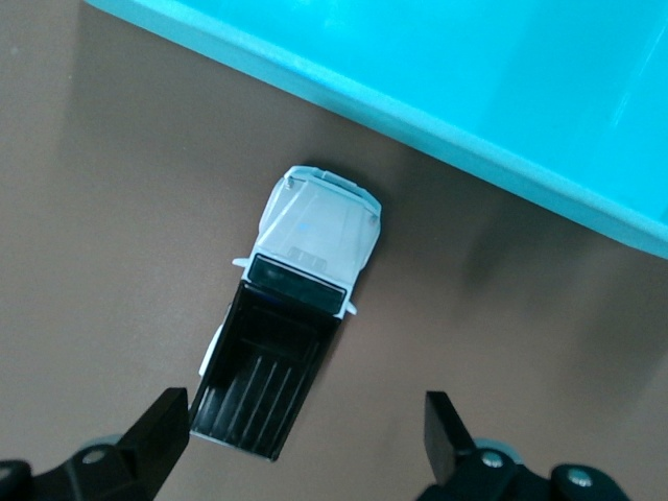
How much farther off is point (461,74) than point (236,380)? (in centimeters)
2.8
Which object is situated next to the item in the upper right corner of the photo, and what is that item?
A toy pickup truck, next to a blue container
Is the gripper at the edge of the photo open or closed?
The gripper is open
Depth to point (166,156), please. (in centimeters)
19.3
How much further away from here is point (280,115) than the jeep toy located at (297,303)? (in centimeters)
3.1
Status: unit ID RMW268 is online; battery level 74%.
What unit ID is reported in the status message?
RMW268
How far is it from the jeep toy located at (297,303) over to point (461,74)? (in centimeters)
13.3
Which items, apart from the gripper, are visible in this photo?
A white and black toy pickup truck and a bright blue container are visible on a brownish surface.
